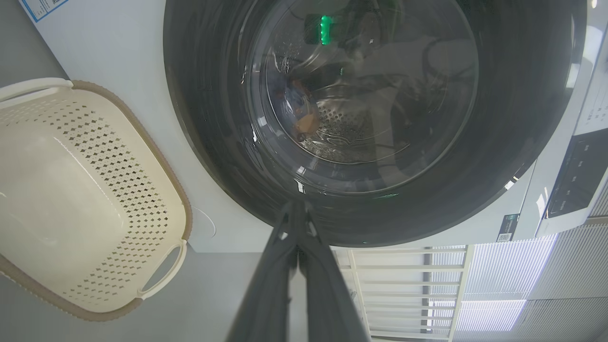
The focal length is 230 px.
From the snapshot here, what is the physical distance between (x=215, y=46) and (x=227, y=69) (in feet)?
0.092

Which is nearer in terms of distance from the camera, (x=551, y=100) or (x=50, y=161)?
(x=551, y=100)

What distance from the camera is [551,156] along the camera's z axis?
0.302 meters

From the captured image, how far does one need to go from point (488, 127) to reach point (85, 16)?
21.47 inches

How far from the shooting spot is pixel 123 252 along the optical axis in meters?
0.406

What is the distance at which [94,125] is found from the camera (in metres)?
0.342

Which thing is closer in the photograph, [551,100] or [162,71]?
[551,100]

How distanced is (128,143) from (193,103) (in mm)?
154

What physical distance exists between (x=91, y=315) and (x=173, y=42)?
1.145ft

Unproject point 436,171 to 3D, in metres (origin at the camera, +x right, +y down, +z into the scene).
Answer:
(0.184, 0.008, 0.322)

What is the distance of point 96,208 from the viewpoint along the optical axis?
400mm

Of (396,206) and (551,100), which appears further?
(396,206)

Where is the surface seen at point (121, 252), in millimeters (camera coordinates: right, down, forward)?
(-331, 157, 406)

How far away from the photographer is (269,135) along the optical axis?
1.189 feet

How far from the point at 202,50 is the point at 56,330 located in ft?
1.454

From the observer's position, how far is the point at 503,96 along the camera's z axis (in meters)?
0.252

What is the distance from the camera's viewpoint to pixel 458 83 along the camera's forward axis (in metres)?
0.281

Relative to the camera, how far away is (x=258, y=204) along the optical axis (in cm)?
37.7

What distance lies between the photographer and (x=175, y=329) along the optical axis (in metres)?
0.488

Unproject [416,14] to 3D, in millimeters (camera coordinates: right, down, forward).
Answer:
(128, -174, 258)

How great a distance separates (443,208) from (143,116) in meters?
0.484
